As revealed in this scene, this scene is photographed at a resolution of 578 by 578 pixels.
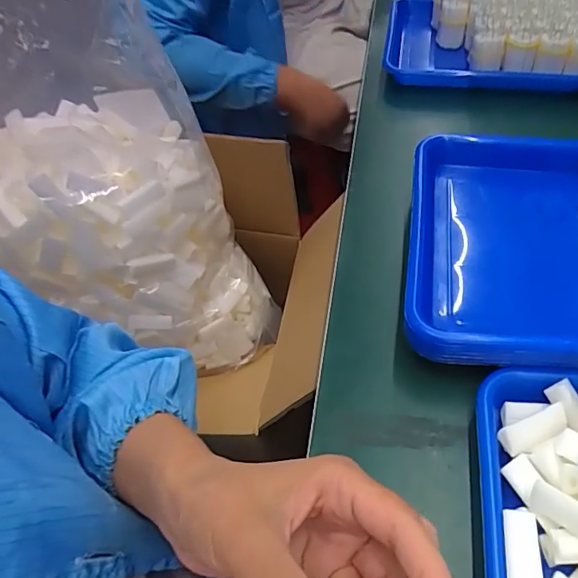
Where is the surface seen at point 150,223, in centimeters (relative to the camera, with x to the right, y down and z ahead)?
(-13.2, -6.6, 54.4)

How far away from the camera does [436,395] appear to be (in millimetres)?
340

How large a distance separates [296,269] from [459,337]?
499mm

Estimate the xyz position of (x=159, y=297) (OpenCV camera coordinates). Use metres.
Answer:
(-0.135, 0.012, 0.589)

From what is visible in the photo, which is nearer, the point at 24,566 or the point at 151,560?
the point at 24,566

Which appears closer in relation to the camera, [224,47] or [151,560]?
[151,560]

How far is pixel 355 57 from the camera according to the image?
3.422 feet

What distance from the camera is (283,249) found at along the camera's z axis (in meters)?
0.82

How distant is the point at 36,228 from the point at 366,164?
333mm

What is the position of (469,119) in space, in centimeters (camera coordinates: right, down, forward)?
(24.2, -22.2, 60.4)

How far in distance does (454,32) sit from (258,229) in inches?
16.36

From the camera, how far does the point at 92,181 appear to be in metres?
0.51

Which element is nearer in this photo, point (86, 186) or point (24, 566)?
point (24, 566)

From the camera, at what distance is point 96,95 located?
0.71 metres

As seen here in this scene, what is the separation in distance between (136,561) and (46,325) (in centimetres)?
15.1

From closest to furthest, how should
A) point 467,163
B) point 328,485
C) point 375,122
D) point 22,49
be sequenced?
1. point 328,485
2. point 467,163
3. point 375,122
4. point 22,49

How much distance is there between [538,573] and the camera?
0.23 metres

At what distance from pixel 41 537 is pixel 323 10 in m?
1.06

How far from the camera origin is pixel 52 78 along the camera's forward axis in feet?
2.27

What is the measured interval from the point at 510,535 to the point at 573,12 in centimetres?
67.4

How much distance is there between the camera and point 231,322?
2.152 ft

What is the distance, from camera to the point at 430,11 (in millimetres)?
728

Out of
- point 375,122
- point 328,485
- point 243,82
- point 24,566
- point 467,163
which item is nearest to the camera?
point 328,485
